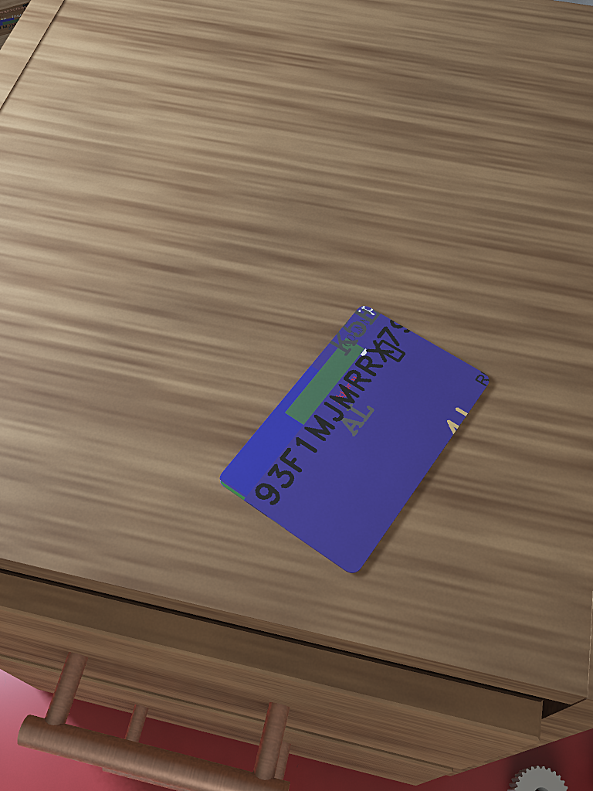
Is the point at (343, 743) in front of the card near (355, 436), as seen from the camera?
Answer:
no
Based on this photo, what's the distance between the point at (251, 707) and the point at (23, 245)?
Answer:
around 21 centimeters
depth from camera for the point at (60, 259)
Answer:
around 30 centimeters
